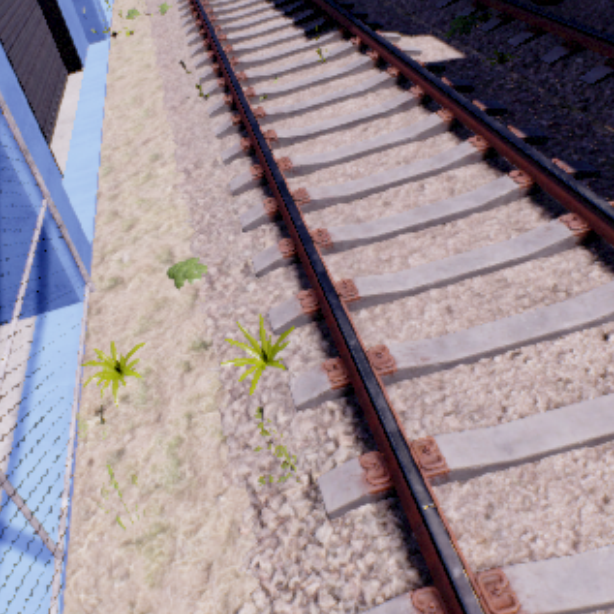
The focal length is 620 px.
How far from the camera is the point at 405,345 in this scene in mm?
4374

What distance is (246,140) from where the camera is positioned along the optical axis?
23.3ft

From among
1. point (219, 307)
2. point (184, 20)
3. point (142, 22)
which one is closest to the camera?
point (219, 307)

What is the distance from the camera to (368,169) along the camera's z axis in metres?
6.44

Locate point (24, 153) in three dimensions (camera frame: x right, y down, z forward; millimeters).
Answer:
(-2353, -1273, 4762)

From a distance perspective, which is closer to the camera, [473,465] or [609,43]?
[473,465]

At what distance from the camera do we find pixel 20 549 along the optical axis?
12.7 feet

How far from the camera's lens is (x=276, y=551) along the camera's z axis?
365 centimetres

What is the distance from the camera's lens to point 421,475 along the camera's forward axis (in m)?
3.44

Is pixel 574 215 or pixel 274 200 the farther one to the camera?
pixel 274 200

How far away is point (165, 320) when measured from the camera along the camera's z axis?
5.34 meters

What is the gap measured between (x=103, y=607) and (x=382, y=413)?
190cm

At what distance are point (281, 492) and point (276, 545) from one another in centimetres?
30

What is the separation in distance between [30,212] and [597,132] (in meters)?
5.41

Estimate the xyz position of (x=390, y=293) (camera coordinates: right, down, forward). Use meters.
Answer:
(0.60, -0.13, 4.84)

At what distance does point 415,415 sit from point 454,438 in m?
0.34

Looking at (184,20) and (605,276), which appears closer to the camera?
(605,276)

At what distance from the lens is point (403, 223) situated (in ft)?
18.0

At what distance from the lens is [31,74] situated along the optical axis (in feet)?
29.1

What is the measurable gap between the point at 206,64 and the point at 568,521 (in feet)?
28.9

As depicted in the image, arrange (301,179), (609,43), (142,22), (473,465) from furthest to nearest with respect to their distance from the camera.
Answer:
(142,22) > (609,43) > (301,179) > (473,465)

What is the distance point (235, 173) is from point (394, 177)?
6.12ft

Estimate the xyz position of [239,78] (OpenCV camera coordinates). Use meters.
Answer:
(-1.02, -3.41, 8.80)
